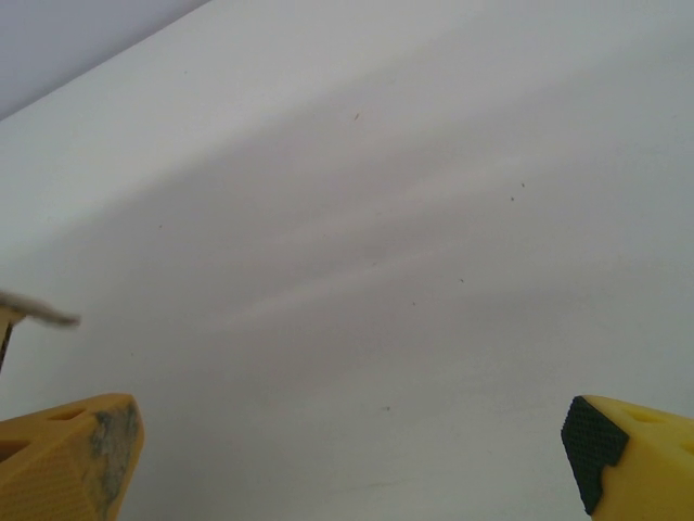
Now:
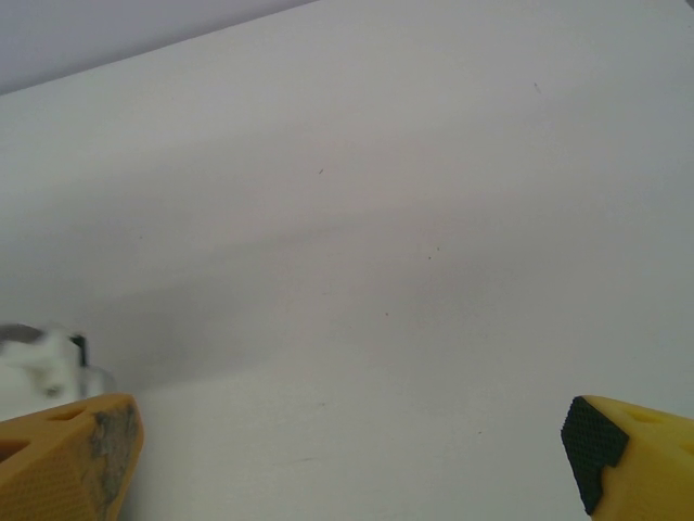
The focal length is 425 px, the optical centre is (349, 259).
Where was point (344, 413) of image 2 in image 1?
[419, 415]
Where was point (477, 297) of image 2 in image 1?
[593, 239]
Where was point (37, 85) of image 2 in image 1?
[59, 86]
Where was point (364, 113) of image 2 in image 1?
[404, 36]
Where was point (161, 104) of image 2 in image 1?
[175, 78]
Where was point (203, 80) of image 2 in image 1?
[216, 43]
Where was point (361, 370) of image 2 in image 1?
[437, 356]
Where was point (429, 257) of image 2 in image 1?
[514, 195]
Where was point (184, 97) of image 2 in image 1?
[198, 64]
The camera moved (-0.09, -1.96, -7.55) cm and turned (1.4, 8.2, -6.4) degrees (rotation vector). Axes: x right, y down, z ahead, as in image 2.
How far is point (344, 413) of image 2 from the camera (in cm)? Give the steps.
In image 1: (419, 415)
Lens distortion: small
With the camera's turn undone = (419, 415) rotated by (-1.4, -8.2, 6.4) degrees = (340, 429)
Shift in y = 429 - 413 = 16 px
Pixels from centre = 429 - 259 = 170 px
Depth = (focal length * move down - pixels from centre * move ahead) / shift = (425 * (-1.96) - 170 * (-7.55)) / 16 = (-833 - (-1283.5)) / 16 = 450.5 / 16 = 28.2 cm
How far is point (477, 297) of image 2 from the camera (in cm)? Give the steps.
In image 1: (593, 239)
Lens distortion: small
With the camera's turn undone = (593, 239) rotated by (-1.4, -8.2, 6.4) degrees = (518, 273)
Shift in x = 518 - 477 = 41 px
Pixels from centre = 518 - 349 = 169 px
Depth = (focal length * move right - pixels from centre * move ahead) / shift = (425 * (-0.09) - 169 * (-7.55)) / 41 = (-38.25 - (-1275.95)) / 41 = 1237.7 / 41 = 30.2 cm
